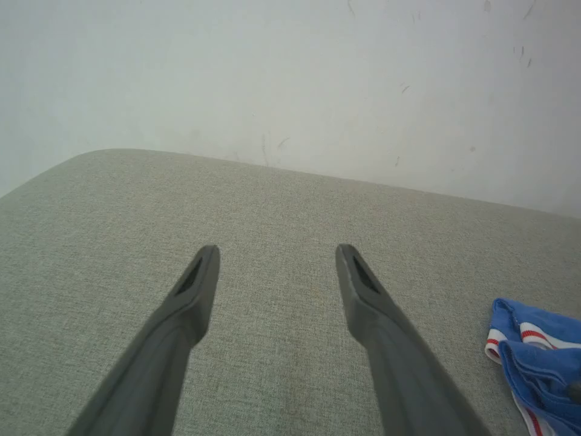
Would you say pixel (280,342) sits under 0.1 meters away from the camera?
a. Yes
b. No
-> b. No
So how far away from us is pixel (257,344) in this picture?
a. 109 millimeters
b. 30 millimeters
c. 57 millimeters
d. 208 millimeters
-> d. 208 millimeters
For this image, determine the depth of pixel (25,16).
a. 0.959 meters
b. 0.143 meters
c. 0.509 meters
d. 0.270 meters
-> c. 0.509 meters
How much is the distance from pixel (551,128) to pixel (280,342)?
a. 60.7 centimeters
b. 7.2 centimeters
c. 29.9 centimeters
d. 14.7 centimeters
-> a. 60.7 centimeters
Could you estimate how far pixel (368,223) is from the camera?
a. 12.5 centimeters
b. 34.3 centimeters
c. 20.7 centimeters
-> b. 34.3 centimeters
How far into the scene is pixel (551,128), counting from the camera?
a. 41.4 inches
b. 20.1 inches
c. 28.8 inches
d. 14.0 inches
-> b. 20.1 inches
